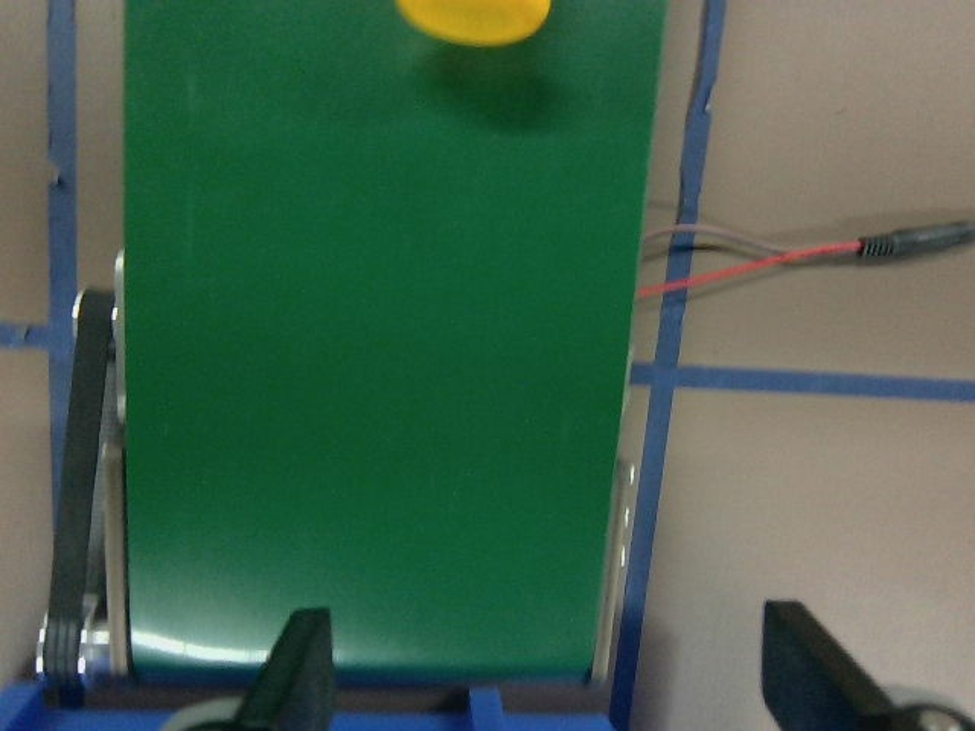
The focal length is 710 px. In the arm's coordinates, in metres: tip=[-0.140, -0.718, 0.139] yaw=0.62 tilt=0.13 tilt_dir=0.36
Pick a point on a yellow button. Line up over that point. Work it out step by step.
Yellow button: at (476, 31)
Going straight down, the gripper lands at: (503, 520)
Gap right in the picture ≈ -0.006 m
Gap up in the picture ≈ 0.139 m
Picture right, in the arm's axes = (cos(yaw), sin(yaw)) = (cos(0.62), sin(0.62)) = (0.814, 0.581)
Picture up, in the arm's axes = (-sin(yaw), cos(yaw)) = (-0.581, 0.814)
Move = gap right × picture right + gap up × picture up = -0.006 × (0.814, 0.581) + 0.139 × (-0.581, 0.814) = (-0.086, 0.110) m
New position = tip + move = (-0.140, -0.718) + (-0.086, 0.110) = (-0.226, -0.608) m
Length of the move = √((-0.086)² + 0.110²) = 0.140 m
Lined up before the move (within 0.02 m)? 0.140 ≥ 0.02, so no
